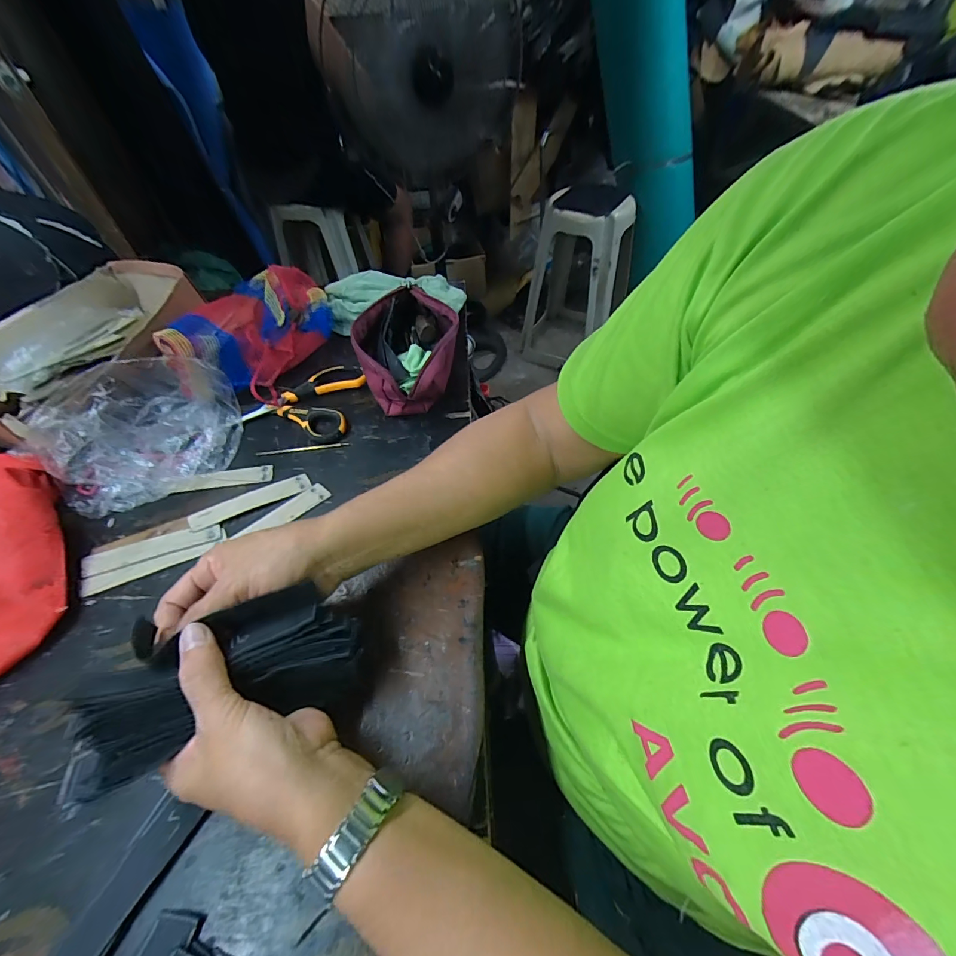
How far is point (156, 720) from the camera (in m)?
0.23
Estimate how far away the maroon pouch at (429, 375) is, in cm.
54.1
